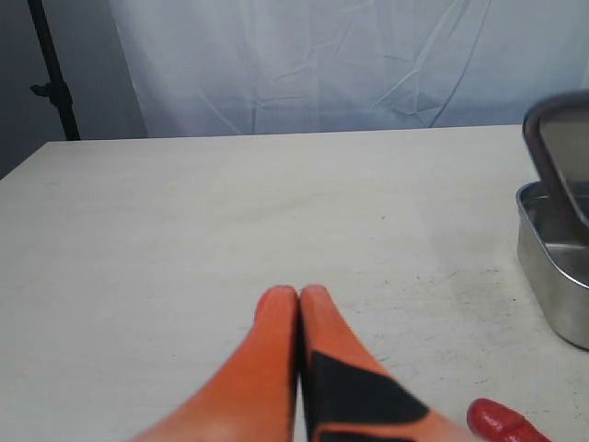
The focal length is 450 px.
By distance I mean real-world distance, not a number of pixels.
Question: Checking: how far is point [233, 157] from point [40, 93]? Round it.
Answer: 36 cm

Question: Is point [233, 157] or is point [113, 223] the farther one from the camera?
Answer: point [233, 157]

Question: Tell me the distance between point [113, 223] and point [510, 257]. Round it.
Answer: 41 cm

